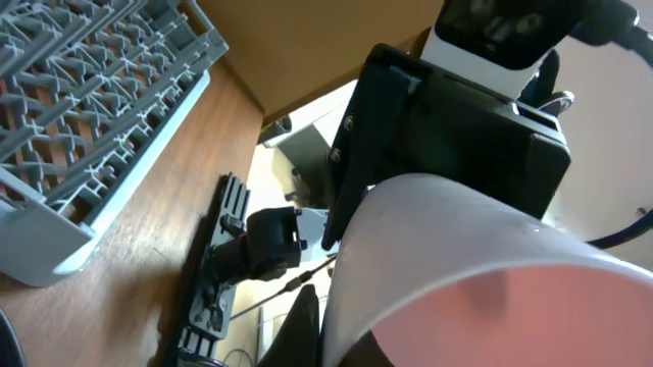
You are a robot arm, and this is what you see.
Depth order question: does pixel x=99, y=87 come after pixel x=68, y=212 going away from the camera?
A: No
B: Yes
B: Yes
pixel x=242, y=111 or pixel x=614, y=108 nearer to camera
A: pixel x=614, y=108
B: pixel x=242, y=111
B: pixel x=242, y=111
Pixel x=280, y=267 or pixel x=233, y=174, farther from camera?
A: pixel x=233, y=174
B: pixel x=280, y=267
A: pixel x=233, y=174
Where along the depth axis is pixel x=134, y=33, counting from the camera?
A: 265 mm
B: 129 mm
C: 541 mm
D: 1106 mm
C: 541 mm
